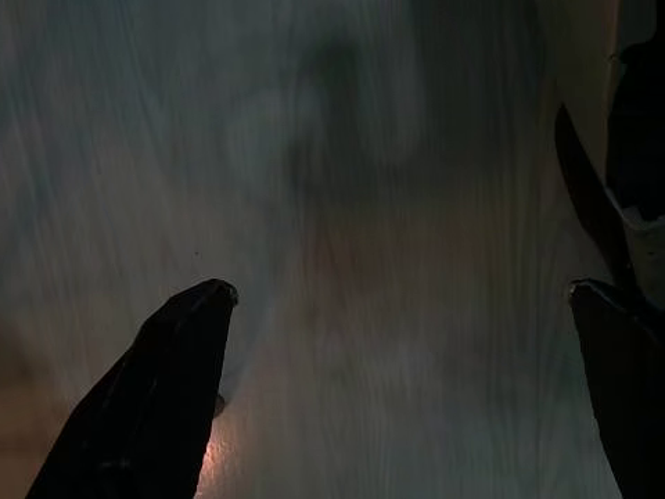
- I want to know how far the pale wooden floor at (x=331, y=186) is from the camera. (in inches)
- 16.9 in from the camera.
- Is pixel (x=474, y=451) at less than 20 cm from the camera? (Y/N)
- N
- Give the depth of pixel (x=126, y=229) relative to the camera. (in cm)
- Maybe 49.3 cm.
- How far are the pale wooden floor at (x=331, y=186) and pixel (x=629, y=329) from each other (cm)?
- Estimated: 35.3 cm.
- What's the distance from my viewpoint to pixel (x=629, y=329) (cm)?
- Depth: 8.5 cm.
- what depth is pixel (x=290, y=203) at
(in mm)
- Roughly 443 mm.
